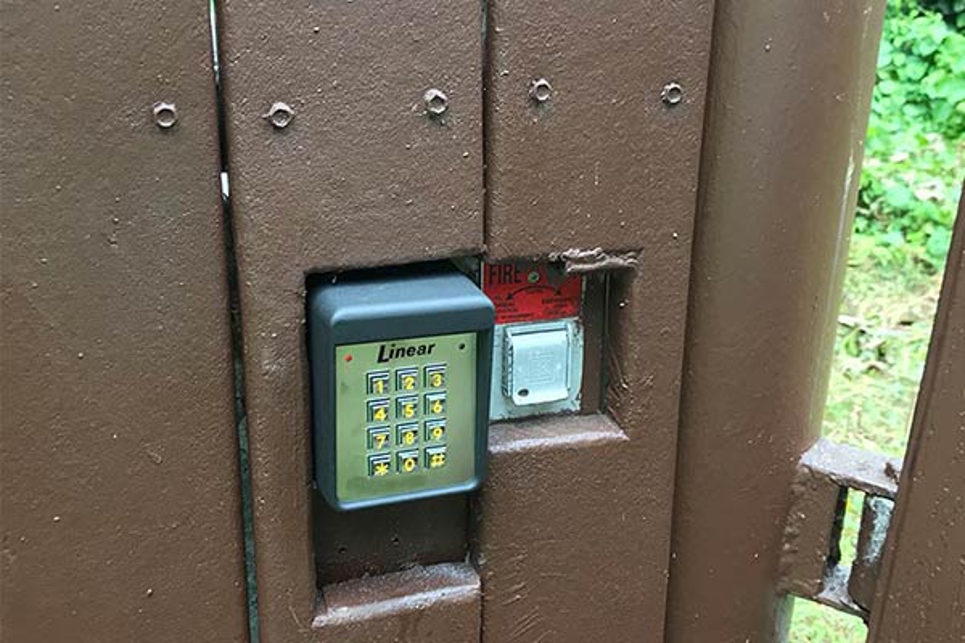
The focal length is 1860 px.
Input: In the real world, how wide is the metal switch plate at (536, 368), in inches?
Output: That'd be about 2.7 in.
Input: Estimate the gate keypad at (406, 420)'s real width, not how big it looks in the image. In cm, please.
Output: Looks like 4.9 cm.
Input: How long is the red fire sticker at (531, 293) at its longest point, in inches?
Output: Around 2.5 in, longest side.
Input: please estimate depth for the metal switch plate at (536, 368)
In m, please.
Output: That's 1.208 m.
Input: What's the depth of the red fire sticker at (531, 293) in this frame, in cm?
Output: I'd estimate 120.6 cm.
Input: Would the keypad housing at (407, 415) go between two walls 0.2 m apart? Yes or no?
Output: Yes
